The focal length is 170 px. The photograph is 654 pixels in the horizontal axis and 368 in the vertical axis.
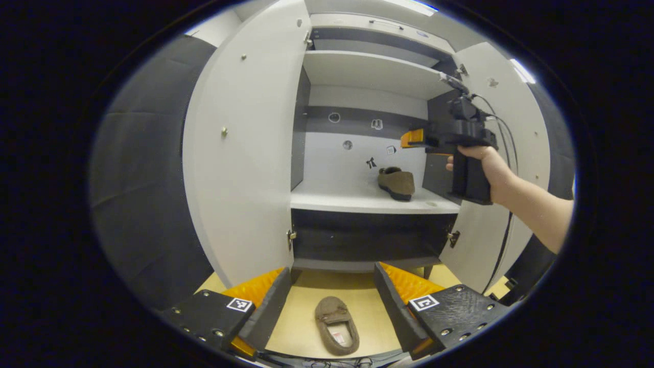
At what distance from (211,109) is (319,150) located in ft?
1.800

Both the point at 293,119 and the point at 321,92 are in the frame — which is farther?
the point at 321,92

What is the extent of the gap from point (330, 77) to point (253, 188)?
0.553 m

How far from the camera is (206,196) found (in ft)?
0.342

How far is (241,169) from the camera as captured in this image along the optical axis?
0.525 feet

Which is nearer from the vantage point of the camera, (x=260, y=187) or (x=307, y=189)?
(x=260, y=187)

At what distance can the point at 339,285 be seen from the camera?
17.02 inches

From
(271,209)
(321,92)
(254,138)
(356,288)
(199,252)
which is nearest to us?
(254,138)

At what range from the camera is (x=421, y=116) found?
576mm

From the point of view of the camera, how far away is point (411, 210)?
0.359 m

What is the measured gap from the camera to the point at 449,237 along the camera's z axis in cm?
35.9

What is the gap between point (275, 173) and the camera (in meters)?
0.264

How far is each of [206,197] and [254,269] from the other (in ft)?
0.485

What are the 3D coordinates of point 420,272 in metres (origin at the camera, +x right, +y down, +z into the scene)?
(0.350, 0.376, 0.462)

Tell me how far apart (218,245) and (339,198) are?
33.6 cm

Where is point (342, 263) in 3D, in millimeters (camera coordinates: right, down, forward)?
(40, 244, 399)

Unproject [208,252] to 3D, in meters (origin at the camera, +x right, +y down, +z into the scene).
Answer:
(-0.110, 0.069, 0.108)

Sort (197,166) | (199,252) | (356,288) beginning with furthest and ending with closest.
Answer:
(199,252) → (356,288) → (197,166)

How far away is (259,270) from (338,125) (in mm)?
595

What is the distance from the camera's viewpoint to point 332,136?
61.4cm

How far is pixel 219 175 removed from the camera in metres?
0.122

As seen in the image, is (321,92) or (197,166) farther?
(321,92)

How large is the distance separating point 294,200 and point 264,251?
18.1 centimetres
